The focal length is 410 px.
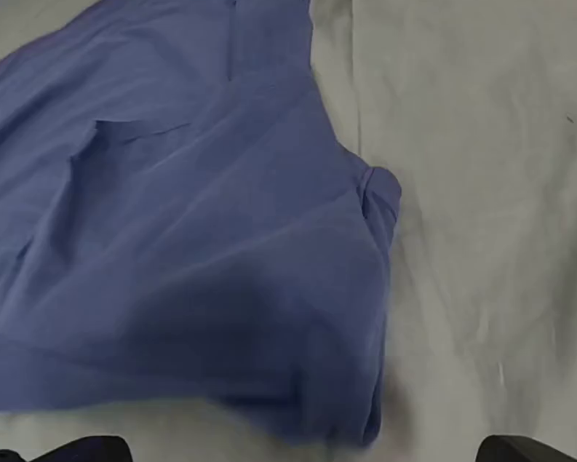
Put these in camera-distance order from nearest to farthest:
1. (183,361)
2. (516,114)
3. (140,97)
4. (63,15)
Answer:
(183,361) → (516,114) → (140,97) → (63,15)

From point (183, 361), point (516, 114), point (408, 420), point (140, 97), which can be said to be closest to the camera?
point (408, 420)

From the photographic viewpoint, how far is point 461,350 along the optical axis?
0.154 m

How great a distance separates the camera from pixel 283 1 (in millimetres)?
337

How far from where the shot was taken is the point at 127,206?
0.232 metres

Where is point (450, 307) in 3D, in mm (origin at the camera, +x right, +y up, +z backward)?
(69, -32, -165)

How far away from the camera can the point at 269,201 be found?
0.204m

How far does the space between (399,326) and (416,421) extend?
0.132 feet

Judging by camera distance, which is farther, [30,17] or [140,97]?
[30,17]

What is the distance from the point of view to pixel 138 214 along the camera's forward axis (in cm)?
22.6

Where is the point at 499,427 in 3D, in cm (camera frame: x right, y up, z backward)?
(8.2, -7.5, -13.4)

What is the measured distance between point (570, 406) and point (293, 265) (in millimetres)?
134

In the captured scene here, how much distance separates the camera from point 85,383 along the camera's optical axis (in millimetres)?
182

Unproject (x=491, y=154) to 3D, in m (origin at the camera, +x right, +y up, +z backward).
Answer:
(0.109, 0.043, -0.205)

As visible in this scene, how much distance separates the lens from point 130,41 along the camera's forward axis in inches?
14.11

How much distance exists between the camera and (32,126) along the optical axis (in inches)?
12.47

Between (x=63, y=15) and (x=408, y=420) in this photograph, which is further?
(x=63, y=15)

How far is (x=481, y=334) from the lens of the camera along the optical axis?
0.156m

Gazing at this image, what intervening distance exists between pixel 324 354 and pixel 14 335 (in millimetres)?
180

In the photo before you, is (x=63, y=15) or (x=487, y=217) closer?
(x=487, y=217)

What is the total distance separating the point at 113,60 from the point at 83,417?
30.4 cm

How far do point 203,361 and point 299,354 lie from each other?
0.042 meters

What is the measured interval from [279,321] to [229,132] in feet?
0.415
